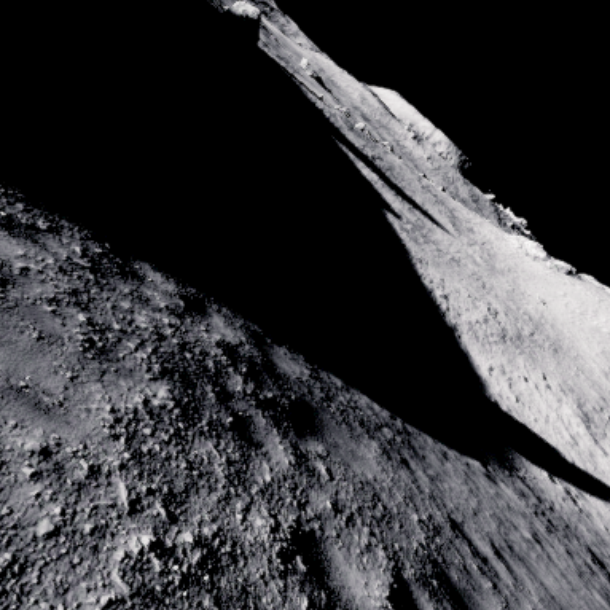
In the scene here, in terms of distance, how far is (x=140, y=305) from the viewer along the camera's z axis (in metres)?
5.26

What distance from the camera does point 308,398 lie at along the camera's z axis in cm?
678

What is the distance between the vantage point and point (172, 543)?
2771mm

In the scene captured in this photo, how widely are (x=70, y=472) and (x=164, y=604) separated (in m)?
0.85

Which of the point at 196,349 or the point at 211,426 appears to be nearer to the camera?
the point at 211,426

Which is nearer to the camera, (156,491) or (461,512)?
(156,491)

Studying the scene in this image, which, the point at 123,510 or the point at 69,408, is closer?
the point at 123,510

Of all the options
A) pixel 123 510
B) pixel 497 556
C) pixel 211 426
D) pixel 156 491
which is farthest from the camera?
pixel 497 556

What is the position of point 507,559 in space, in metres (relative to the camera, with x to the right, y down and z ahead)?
(3.17, 4.00, 7.35)

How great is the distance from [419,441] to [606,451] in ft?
89.6

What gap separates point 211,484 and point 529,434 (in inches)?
1038

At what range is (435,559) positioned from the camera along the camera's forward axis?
5168mm

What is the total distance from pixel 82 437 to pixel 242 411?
2032 millimetres

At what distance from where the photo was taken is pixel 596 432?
3278cm

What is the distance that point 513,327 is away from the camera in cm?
4376

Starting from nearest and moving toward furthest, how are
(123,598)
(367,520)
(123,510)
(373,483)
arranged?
(123,598) → (123,510) → (367,520) → (373,483)

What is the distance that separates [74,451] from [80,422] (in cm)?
27

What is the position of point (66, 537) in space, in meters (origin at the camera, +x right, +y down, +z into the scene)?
(-1.10, 1.09, 2.34)

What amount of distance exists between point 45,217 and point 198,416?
8.78 ft

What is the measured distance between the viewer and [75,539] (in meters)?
2.37

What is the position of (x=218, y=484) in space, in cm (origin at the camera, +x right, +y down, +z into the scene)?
(-60, 130, 357)

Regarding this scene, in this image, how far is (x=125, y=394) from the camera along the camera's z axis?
146 inches

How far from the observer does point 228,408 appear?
15.5ft
